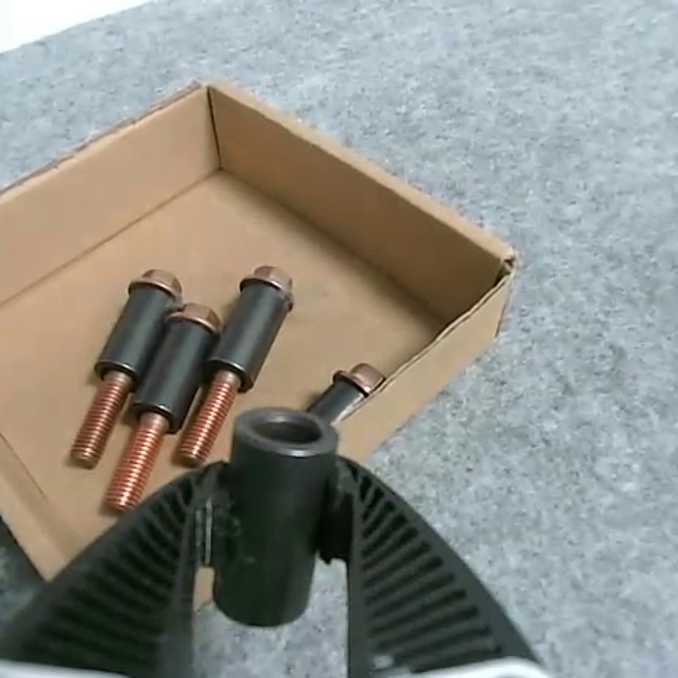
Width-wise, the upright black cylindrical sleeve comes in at 2.1 cm.
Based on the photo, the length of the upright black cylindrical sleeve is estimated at 4.0 cm.
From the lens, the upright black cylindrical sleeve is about 11.6 cm away.
